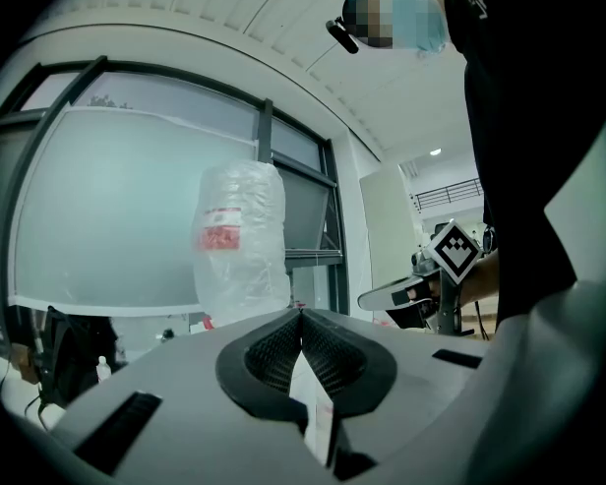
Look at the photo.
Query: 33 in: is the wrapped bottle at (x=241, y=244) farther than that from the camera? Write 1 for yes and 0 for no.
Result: 0
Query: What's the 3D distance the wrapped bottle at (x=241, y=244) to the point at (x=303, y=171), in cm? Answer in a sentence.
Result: The actual distance between the wrapped bottle at (x=241, y=244) and the point at (x=303, y=171) is close to 128.7 cm.
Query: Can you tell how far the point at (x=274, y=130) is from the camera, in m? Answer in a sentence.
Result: The distance from the camera to the point at (x=274, y=130) is 1.422 m.
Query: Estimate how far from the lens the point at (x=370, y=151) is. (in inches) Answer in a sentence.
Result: The point at (x=370, y=151) has a depth from the camera of 89.5 in.
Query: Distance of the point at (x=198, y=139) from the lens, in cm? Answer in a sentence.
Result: Seen from the camera, the point at (x=198, y=139) lies at a depth of 82.3 cm.
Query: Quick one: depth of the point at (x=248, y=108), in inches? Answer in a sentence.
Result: In this image, the depth of the point at (x=248, y=108) is roughly 46.1 in.
